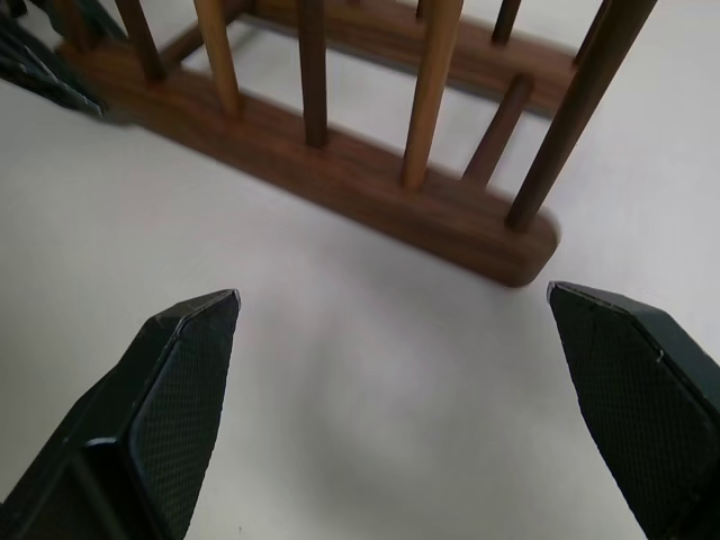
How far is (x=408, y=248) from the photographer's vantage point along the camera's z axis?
17.6cm

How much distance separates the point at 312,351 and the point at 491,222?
0.08 metres

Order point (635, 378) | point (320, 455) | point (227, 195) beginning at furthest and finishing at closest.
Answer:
point (227, 195) > point (320, 455) > point (635, 378)

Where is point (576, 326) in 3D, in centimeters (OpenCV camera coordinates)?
(4.6, 1.2, 9.1)

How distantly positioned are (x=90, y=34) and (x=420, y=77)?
6.54 inches

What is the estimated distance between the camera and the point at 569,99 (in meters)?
0.11

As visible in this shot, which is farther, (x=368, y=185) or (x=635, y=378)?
(x=368, y=185)

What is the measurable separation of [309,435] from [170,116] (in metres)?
0.14

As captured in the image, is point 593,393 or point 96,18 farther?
point 96,18

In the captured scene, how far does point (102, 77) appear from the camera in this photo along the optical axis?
0.632ft

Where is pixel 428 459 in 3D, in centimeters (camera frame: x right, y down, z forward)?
(2.2, 5.7, 13.1)

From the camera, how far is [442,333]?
15.6 centimetres

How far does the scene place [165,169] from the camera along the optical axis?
19.8 centimetres

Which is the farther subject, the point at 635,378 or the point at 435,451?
the point at 435,451

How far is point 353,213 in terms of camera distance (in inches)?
6.93

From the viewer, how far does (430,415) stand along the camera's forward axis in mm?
139

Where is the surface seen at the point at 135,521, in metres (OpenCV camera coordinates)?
(-0.030, 0.035, 0.060)

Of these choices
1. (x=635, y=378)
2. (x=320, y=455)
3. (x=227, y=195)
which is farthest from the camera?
(x=227, y=195)

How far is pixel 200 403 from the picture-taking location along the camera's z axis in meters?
0.08

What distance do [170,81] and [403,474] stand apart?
18.1 cm

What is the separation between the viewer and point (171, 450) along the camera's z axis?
0.214ft
